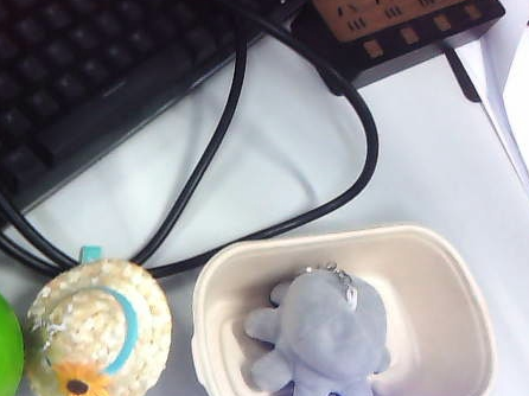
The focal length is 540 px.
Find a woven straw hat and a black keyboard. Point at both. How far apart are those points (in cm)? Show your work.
Woven straw hat: at (99, 336), depth ≈ 23.2 cm
Black keyboard: at (42, 62), depth ≈ 30.1 cm
Gap across the image ≈ 14.7 cm
Depth gap = 30.1 − 23.2 = 6.9 cm
Distance = √(gap across the image² + depth gap²) = √(14.7² + 6.9²) = 16.2 cm
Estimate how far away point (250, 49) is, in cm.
40.6
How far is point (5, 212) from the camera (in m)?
0.269
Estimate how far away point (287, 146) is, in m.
0.386
